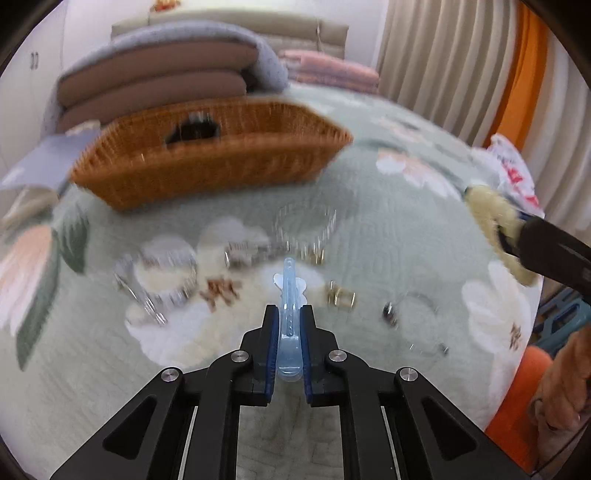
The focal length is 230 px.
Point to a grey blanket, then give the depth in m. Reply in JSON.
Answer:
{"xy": [163, 78], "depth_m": 0.423}

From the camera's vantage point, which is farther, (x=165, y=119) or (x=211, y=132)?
(x=165, y=119)

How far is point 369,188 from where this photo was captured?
0.264 meters

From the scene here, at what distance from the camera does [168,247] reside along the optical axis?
0.166 m

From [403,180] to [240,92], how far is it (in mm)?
569

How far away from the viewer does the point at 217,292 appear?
0.147 meters

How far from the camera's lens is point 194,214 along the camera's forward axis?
19.5 centimetres

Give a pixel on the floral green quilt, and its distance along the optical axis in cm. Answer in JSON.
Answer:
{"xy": [369, 207], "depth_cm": 23.7}

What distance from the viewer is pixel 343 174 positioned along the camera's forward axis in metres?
0.279

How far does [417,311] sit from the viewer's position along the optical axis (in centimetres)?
15.6

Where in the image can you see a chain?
[307,225]

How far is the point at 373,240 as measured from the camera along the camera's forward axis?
201 mm

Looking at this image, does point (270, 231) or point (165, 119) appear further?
point (165, 119)

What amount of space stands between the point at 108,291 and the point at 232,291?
100 mm

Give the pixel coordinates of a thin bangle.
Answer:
(414, 318)

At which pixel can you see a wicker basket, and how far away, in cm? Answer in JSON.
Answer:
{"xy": [222, 166], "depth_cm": 18.4}

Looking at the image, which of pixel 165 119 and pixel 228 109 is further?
pixel 228 109

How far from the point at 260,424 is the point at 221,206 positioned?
0.182m

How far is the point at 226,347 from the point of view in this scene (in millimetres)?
124

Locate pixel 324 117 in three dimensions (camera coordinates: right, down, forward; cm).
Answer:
(4.2, -16.9, 24.8)

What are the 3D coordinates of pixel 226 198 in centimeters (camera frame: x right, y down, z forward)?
(-6.3, -5.4, 21.4)

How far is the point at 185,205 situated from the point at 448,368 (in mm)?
269

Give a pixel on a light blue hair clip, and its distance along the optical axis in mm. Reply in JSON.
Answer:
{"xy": [288, 295], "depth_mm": 134}
